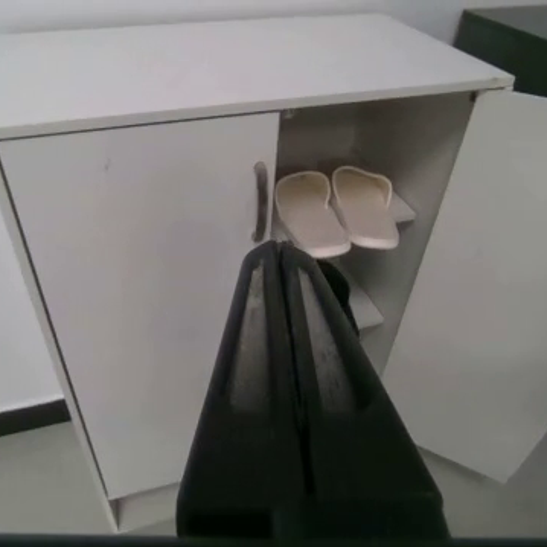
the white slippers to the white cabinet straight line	24.0 centimeters
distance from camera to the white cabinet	43.2 centimeters
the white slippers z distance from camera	58.8 centimeters
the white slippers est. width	13.4 centimeters
